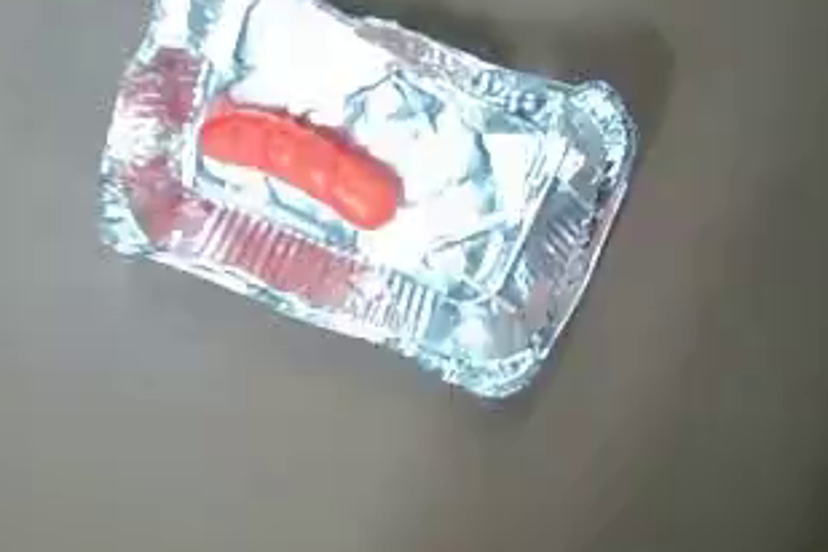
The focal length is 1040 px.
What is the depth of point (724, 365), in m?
0.549
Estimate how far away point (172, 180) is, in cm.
50.0
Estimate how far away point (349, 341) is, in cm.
54.6
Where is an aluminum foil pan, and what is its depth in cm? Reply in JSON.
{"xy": [403, 191], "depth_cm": 50.7}
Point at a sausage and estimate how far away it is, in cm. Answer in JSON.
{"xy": [261, 138], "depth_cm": 49.4}
